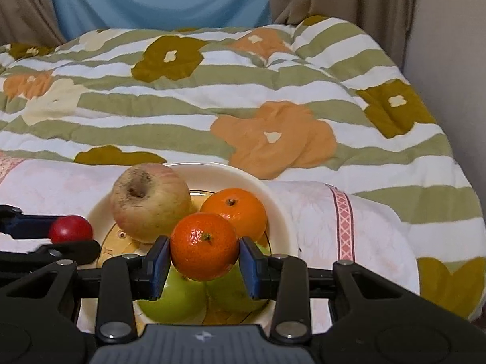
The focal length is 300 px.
[request] Would the lens need a longer focus distance for the tangerine @ (204,246) than for the red fruit @ (70,229)?
[reply] No.
[request] Looking through the back of a transparency of this image, is the red fruit @ (70,229) on the left or right of the tangerine @ (204,246)?
[reply] Right.
[request] If something were placed exactly halfway between the red fruit @ (70,229) and the tangerine @ (204,246), would it appear to the left of the red fruit @ (70,229)?
[reply] No.
